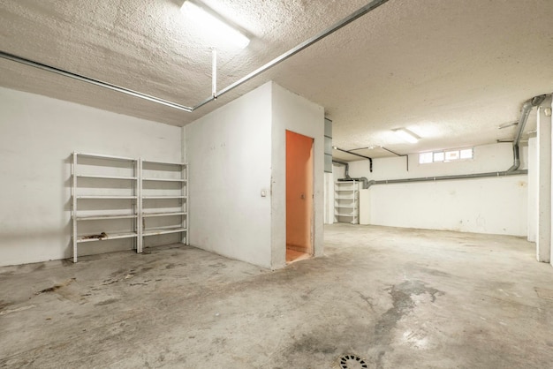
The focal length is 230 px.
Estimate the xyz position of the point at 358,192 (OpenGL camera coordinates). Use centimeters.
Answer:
(338, -31, -973)

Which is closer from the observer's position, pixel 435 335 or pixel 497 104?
pixel 435 335

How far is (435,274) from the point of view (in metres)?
3.21

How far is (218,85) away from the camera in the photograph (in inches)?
135

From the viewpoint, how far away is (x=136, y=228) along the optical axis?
15.3 feet

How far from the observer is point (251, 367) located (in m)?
1.41

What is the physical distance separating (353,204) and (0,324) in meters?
9.27

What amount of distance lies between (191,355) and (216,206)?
2.93 meters

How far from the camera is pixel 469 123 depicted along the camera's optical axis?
16.8 ft

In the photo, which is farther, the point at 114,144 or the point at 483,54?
the point at 114,144

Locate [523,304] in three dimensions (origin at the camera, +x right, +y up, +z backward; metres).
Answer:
(2.40, -1.17, -2.28)

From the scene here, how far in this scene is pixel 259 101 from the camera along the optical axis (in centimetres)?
351

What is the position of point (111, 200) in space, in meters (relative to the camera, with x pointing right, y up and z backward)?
(-3.16, -0.31, -4.50)

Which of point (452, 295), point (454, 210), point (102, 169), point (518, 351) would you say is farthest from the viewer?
point (454, 210)

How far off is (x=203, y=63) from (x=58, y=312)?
2.94 m

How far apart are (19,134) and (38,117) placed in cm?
37

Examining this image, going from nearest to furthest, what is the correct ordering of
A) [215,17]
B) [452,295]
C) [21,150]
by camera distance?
[215,17] < [452,295] < [21,150]

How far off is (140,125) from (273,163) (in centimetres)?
330

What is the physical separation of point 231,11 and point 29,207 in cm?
434

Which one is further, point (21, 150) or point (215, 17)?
point (21, 150)

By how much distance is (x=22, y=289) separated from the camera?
2.60 m

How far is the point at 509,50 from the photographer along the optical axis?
8.51 feet

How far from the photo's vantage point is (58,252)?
395 centimetres
